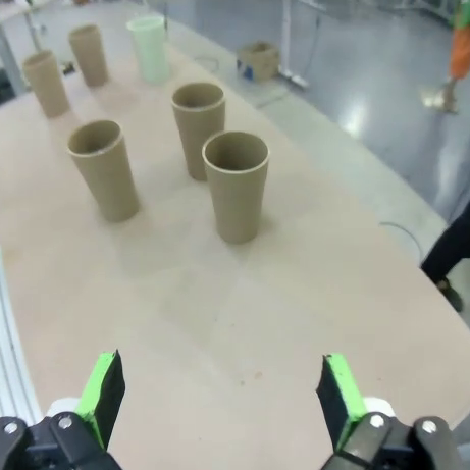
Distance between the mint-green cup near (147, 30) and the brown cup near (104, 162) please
0.457 m
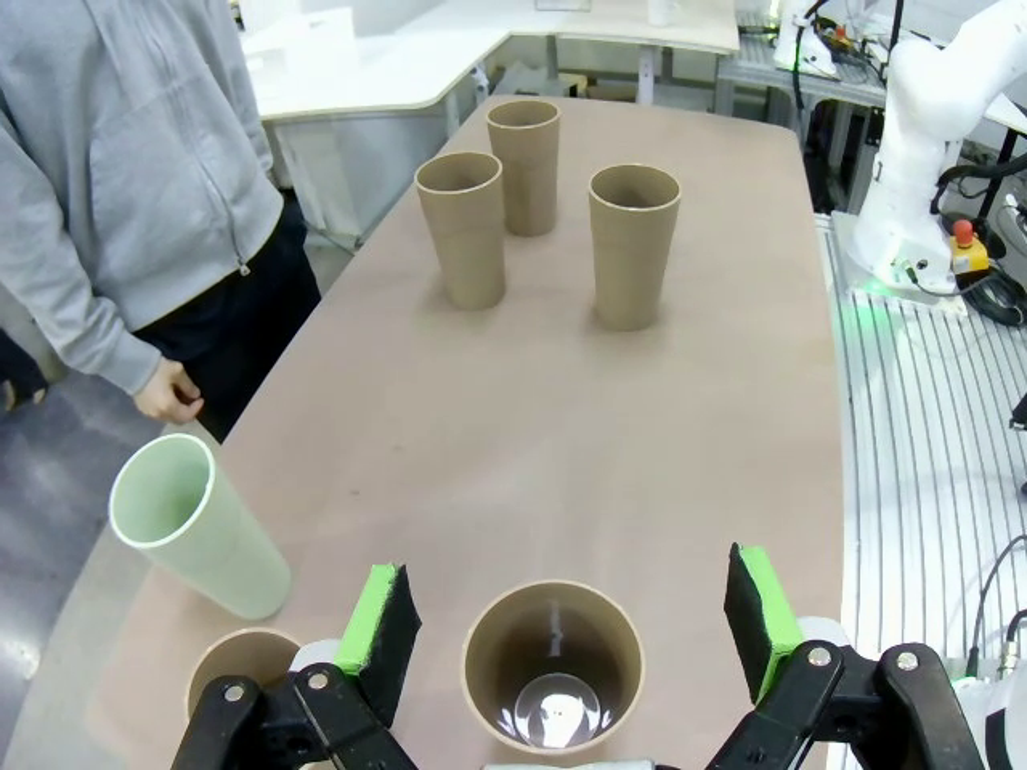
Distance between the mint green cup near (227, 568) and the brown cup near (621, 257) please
0.420 m
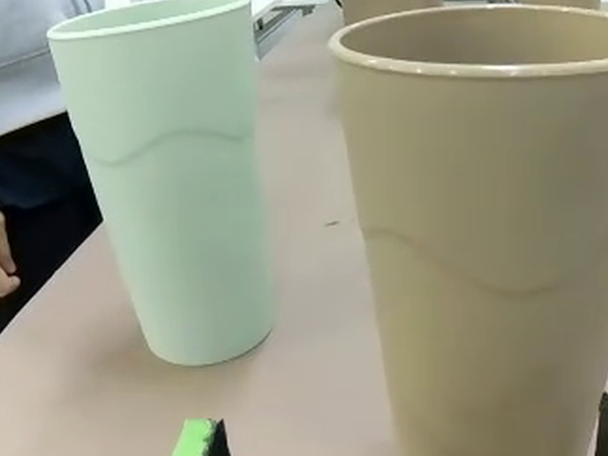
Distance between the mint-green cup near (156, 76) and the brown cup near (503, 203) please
0.157 m
